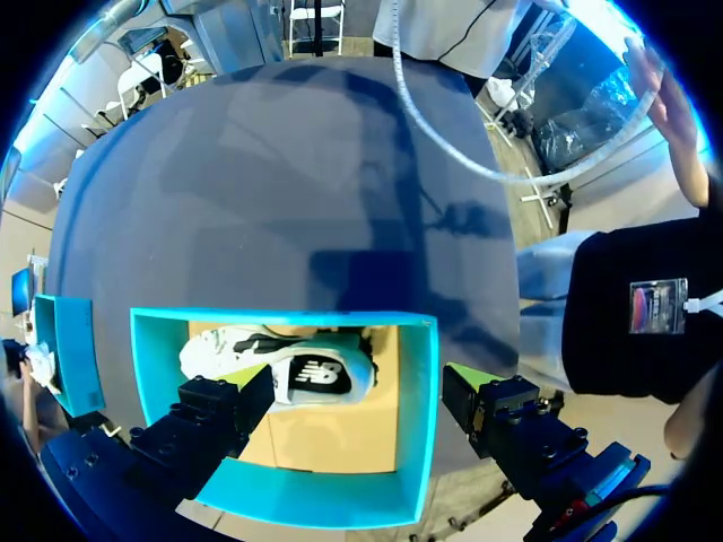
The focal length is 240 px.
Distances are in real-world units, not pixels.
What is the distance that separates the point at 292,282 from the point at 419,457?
303mm

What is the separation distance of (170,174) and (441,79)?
2.295ft

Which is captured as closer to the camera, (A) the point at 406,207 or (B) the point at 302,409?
(B) the point at 302,409

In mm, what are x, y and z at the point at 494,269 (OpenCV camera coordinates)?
(239, -13, 378)

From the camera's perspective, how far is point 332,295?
0.357 m

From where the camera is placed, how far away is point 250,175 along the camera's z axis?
374 mm

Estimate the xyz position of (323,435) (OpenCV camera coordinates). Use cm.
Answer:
(-5.9, 25.7, 32.3)

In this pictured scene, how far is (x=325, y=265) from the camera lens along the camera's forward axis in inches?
14.24

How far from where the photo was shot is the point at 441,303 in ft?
1.197

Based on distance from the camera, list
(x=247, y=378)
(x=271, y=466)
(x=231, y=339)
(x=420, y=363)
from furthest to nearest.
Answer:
(x=271, y=466) → (x=231, y=339) → (x=420, y=363) → (x=247, y=378)

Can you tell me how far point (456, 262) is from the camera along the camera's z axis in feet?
1.230

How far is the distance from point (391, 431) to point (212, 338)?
30.9 cm

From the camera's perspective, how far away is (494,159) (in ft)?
1.349

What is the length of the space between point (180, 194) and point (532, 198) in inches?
72.43

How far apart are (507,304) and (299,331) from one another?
359 millimetres

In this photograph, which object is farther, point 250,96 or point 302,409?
point 250,96

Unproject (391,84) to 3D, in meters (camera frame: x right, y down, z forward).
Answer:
(0.074, -0.451, 0.423)

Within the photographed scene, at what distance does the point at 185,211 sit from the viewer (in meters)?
0.360

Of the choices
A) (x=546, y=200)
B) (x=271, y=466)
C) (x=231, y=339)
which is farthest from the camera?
(x=546, y=200)

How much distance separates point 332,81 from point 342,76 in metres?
0.035

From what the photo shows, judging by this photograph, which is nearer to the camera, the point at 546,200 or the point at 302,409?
the point at 302,409

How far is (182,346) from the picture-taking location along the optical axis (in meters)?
0.308

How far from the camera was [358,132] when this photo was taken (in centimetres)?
39.7
